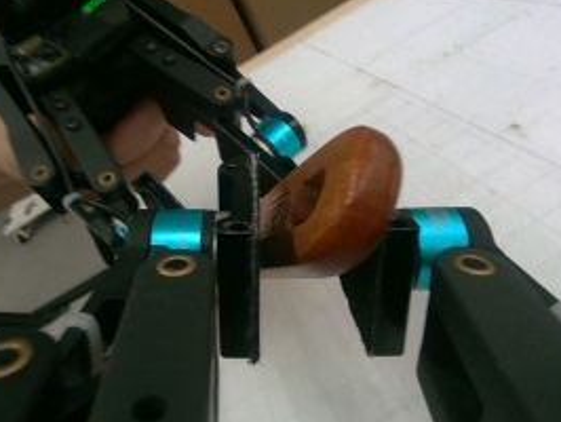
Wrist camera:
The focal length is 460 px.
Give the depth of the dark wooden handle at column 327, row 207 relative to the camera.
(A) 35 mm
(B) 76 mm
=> B
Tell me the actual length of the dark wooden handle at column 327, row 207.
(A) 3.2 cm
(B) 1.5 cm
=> A
